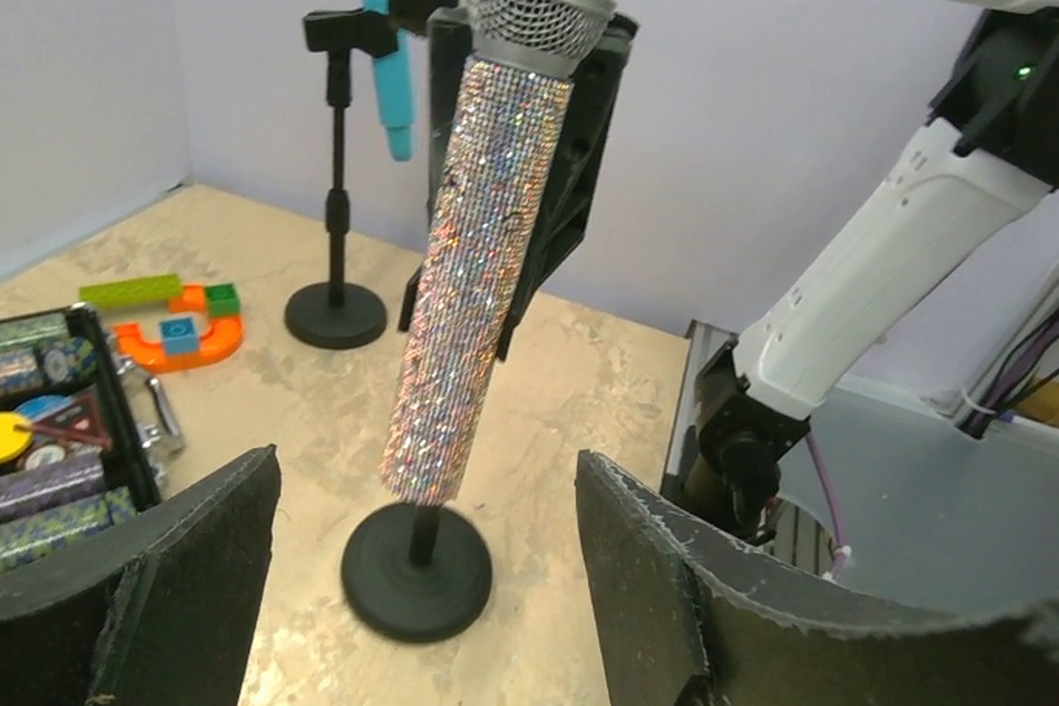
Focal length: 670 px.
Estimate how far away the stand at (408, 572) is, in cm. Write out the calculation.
Actual size ≈ 10.8 cm
Opposite edges: (341, 567), (491, 580)
Size in pixels = √((491 - 341)² + (580 - 567)²) = 151 px
Distance = focal length × actual size / size in pixels = 670 × 10.8 / 151 = 47.9 cm
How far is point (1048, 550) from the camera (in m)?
0.585
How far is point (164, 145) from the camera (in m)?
0.902
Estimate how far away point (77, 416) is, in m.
0.539
